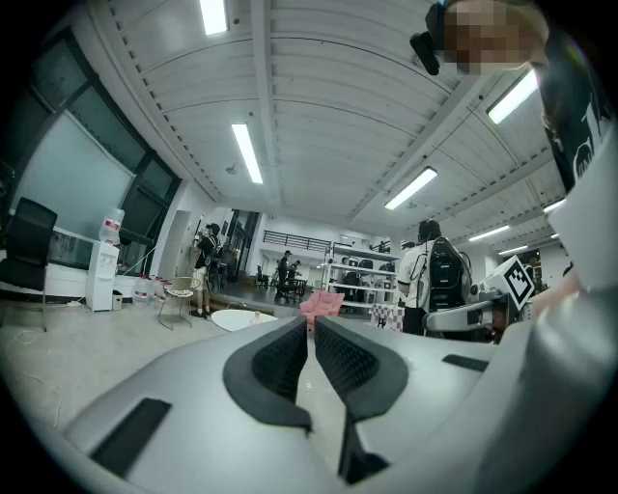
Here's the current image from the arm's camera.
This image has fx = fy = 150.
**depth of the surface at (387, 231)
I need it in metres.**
3.844 metres.

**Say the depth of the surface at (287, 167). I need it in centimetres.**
227.6 centimetres.

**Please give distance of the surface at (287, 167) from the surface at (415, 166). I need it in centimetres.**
203.5 centimetres.

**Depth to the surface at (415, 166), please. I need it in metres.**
1.721 metres.

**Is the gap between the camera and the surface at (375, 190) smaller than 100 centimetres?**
No.

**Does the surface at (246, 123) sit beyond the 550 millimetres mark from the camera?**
Yes.

